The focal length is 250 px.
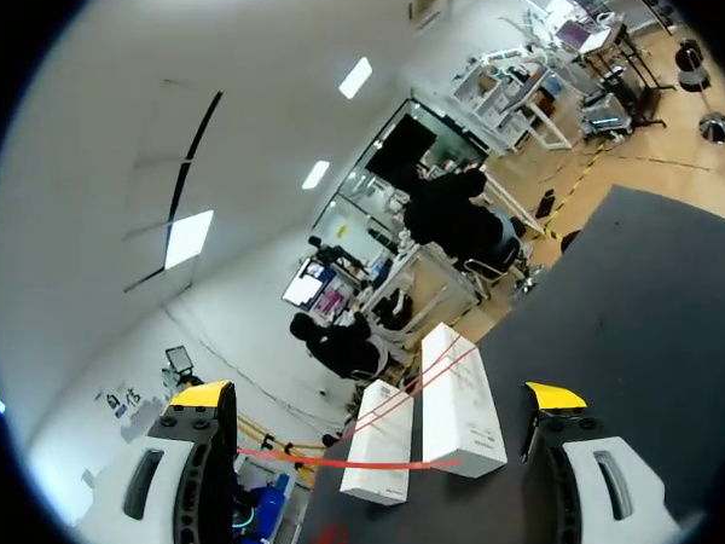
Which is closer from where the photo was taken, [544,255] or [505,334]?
[505,334]

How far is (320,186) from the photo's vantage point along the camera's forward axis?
17.371ft

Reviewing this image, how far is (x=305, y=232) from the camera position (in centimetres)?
573.0

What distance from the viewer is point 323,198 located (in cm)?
546.4

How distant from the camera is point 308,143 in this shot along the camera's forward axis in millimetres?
3408

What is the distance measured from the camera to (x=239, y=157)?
2.247m

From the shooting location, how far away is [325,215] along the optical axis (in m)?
5.351

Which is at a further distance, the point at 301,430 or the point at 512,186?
the point at 512,186

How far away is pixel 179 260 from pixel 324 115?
8.801 feet

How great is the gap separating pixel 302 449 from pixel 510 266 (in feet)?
7.977

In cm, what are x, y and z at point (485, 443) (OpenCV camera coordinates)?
(15.7, 22.4, 25.0)

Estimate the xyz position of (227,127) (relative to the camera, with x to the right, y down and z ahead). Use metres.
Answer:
(-1.197, -1.258, 1.741)

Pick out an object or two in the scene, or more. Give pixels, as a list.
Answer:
- red tape (349, 464)

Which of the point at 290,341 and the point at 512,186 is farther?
the point at 290,341

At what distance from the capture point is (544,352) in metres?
0.314

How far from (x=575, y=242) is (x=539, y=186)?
7.884 feet

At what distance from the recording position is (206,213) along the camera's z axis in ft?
7.475

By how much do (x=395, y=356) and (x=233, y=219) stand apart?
8.634ft
